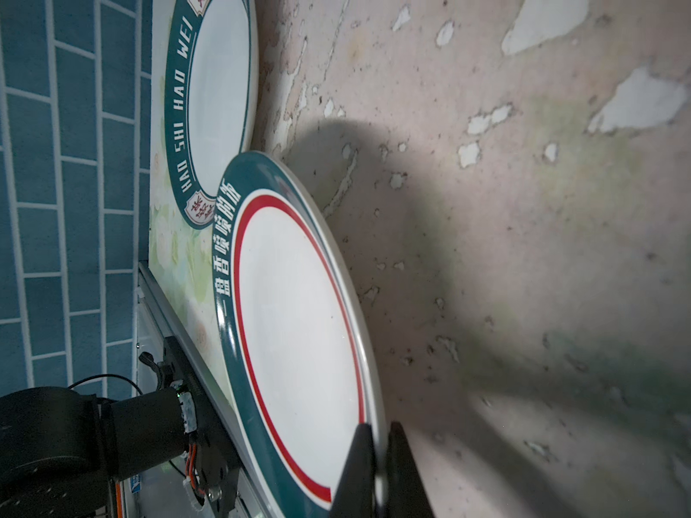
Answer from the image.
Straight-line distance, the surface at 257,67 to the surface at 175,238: 25.0 cm.
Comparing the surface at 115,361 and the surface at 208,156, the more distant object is the surface at 115,361.
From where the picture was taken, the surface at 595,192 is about 6.9 cm away.
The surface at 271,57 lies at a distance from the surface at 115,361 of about 58.1 cm.
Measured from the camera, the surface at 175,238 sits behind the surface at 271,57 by 17.5 cm.
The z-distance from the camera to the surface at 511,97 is 8.4 cm.
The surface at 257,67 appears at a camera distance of 17.5 cm.
